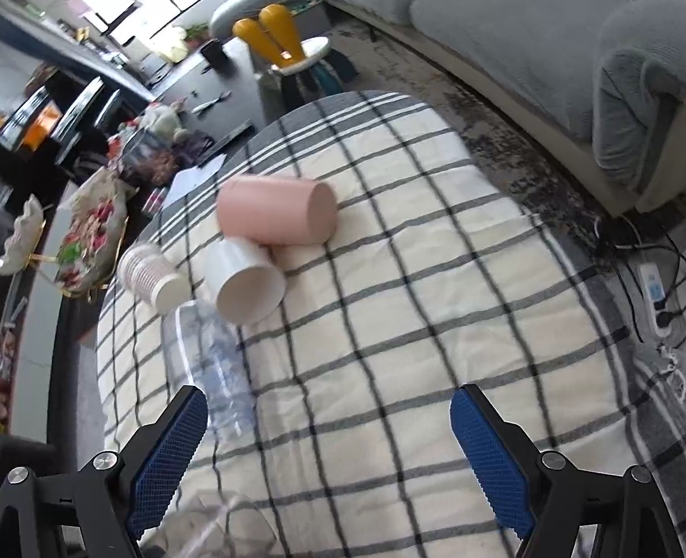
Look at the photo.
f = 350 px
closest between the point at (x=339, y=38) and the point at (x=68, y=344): the point at (x=68, y=344)
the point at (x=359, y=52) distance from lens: 147.1 centimeters
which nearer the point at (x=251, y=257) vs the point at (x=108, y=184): the point at (x=251, y=257)
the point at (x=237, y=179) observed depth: 33.3 centimeters
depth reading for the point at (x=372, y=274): 30.2 centimeters
